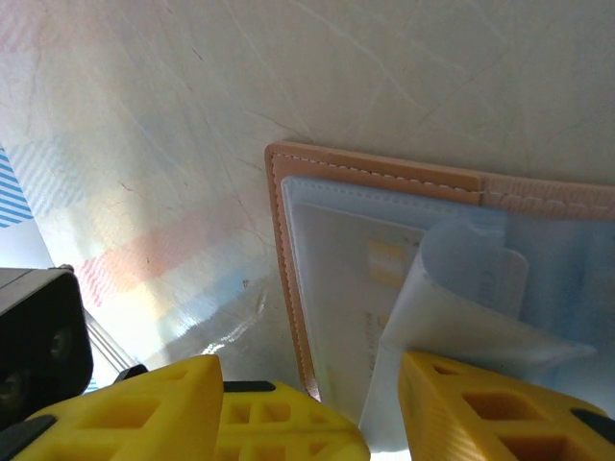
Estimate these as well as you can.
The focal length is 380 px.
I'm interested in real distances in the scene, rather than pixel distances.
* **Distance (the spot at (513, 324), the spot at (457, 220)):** 2.3 cm
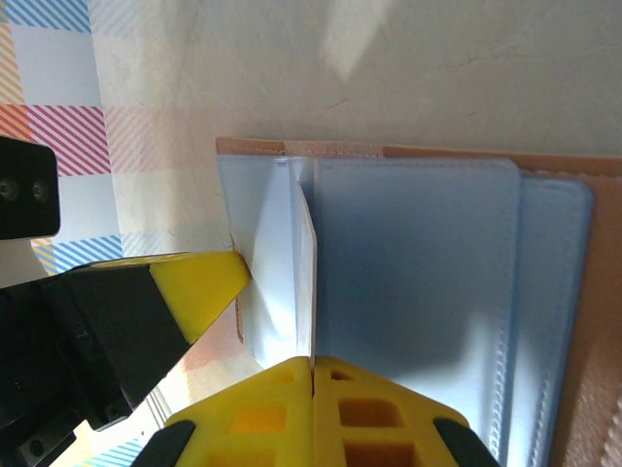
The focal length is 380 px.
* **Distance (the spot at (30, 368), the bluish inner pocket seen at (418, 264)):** 13.9 cm
